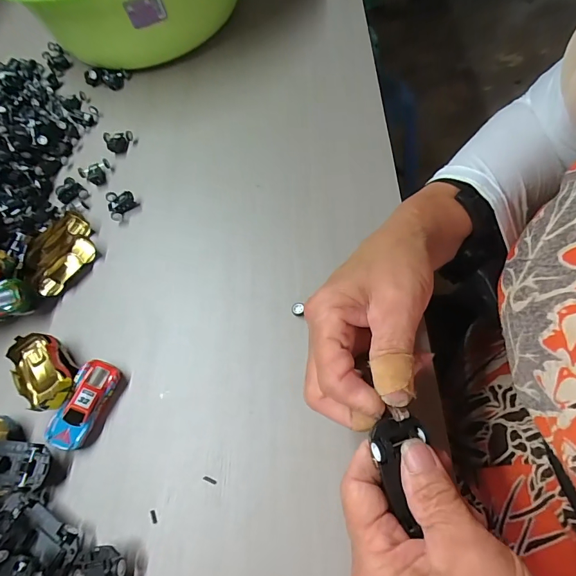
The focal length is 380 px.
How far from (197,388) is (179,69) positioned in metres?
0.43

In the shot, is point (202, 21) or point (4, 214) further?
point (202, 21)

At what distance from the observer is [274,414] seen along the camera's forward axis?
0.27 meters

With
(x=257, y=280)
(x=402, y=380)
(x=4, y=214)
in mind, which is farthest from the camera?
(x=4, y=214)

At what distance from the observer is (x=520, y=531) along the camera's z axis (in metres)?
0.24

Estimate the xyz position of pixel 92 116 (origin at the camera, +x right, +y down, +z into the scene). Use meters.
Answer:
(-0.238, -0.209, 0.461)

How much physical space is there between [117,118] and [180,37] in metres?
0.14

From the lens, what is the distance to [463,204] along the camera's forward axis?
25.6 centimetres

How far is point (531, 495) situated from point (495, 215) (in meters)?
0.18

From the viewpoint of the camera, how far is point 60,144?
0.43 meters

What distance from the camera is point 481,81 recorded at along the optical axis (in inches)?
63.36

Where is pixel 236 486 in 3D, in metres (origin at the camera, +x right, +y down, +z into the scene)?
(-0.033, 0.130, 0.248)

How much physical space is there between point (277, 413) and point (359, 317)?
10.4 centimetres

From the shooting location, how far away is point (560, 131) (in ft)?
0.86

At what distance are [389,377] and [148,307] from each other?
21.2 centimetres

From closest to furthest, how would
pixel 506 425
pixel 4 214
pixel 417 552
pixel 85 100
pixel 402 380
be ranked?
1. pixel 417 552
2. pixel 402 380
3. pixel 506 425
4. pixel 4 214
5. pixel 85 100

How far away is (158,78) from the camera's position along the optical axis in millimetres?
492

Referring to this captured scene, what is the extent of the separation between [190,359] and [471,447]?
22.2 centimetres

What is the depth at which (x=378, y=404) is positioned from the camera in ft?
0.65

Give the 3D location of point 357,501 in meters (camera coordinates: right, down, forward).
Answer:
(0.034, 0.103, 0.183)

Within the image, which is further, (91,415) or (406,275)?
(91,415)

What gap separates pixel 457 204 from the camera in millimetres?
254

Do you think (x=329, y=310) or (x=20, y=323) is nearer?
(x=329, y=310)
